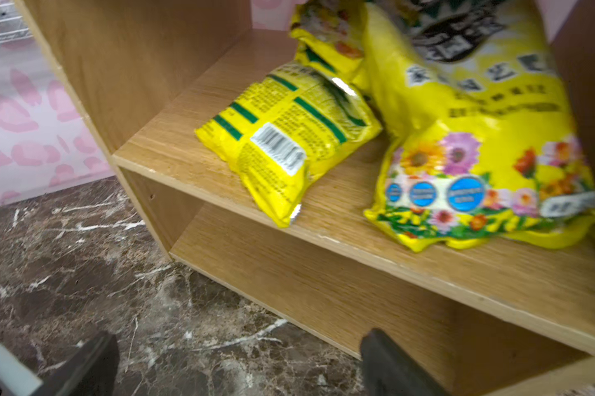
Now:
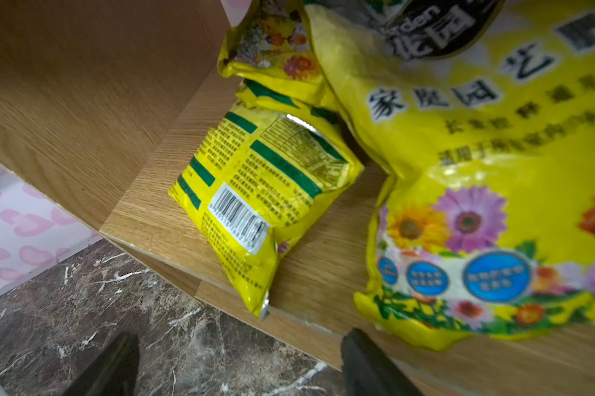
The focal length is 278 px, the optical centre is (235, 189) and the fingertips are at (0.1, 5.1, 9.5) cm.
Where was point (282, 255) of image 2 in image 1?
[307, 184]
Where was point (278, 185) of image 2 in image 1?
[315, 129]
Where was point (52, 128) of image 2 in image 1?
[100, 41]
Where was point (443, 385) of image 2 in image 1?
[416, 274]
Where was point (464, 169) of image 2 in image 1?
[461, 121]
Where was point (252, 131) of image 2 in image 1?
[295, 90]
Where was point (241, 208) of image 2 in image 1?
[284, 140]
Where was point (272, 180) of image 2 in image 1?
[311, 125]
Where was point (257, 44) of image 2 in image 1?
[314, 24]
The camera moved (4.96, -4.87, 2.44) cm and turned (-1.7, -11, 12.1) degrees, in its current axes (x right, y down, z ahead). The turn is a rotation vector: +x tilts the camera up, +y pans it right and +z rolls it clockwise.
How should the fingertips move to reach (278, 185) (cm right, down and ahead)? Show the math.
In image 1: (315, 129)
Lens distortion: small
Without the rotation = (315, 129) rotated by (1.7, 11, -12.1) degrees = (360, 93)
Disparity in y = 93 - 185 = -92 px
Pixels from centre = 93 - 189 = -96 px
Depth = (focal length × move down - pixels from centre × move ahead) / disparity = (278 × (-4.87) - (-96) × 2.44) / (-92) = (-1353.86 - (-234.24)) / (-92) = -1119.62 / (-92) = 12.2 cm
Right of the camera = (x - centre x) × depth / focal length = (278 - 235) × 12.2 / 278 = 1.9 cm
Down from the camera = (y - centre y) × depth / focal length = (185 - 189) × 12.2 / 278 = -0.2 cm
From the fingertips = (right, down, depth) - fingertips = (1.9, -0.2, 12.2) - (0.1, 5.1, 9.5) = (1.8, -5.3, 2.7) cm
Between the fingers? no
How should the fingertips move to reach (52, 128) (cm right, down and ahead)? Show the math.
In image 1: (100, 41)
Lens distortion: small
Without the rotation = (100, 41) rotated by (1.7, 11, -12.1) degrees = (133, 67)
Disparity in x = 133 - 52 = 81 px
Pixels from centre = 133 - 235 = -102 px
Depth = (focal length × move right - pixels from centre × move ahead) / disparity = (278 × 4.96 - (-102) × 2.44) / 81 = (1378.88 - (-248.88)) / 81 = 1627.76 / 81 = 20.1 cm
Right of the camera ≈ -13.3 cm
Down from the camera ≈ -4.1 cm
From the fingertips = (right, down, depth) - fingertips = (-13.3, -4.1, 20.1) - (0.1, 5.1, 9.5) = (-13.4, -9.2, 10.6) cm
Between the fingers? no
